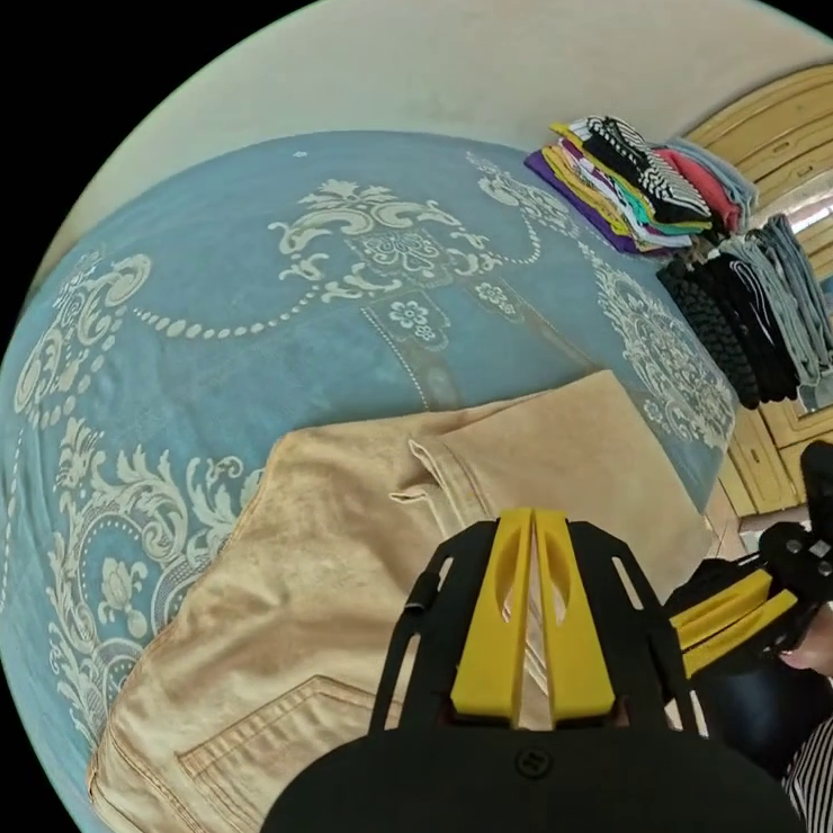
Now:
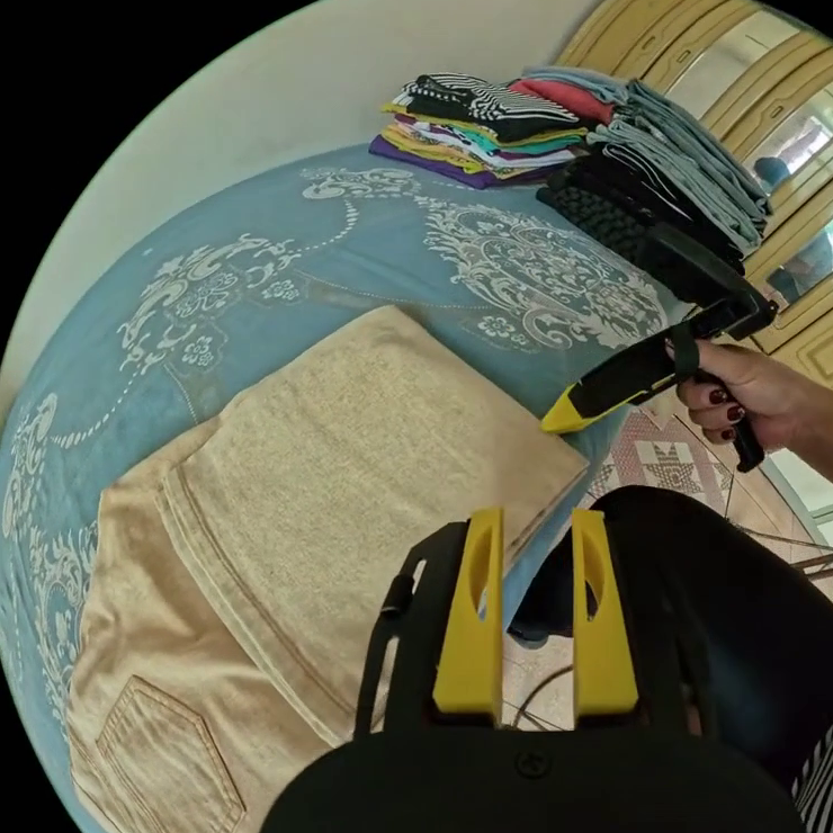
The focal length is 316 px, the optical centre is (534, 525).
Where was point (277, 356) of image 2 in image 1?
[509, 373]
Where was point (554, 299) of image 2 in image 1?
[680, 394]
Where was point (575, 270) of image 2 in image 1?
[688, 367]
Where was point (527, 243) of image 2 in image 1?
[659, 330]
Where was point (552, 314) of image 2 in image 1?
[680, 409]
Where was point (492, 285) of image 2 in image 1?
[646, 369]
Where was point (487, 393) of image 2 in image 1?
[666, 477]
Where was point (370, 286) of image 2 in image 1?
[572, 335]
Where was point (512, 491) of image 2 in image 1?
[676, 552]
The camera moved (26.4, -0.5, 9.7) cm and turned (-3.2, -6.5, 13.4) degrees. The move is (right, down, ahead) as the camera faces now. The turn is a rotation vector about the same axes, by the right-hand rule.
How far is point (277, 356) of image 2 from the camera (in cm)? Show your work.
In image 1: (509, 373)
Lens distortion: too large to triangulate
Depth by eye ≈ 26.2 cm
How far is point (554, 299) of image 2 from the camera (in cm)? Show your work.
In image 1: (680, 394)
Lens distortion: too large to triangulate
Depth by eye ≈ 44.4 cm
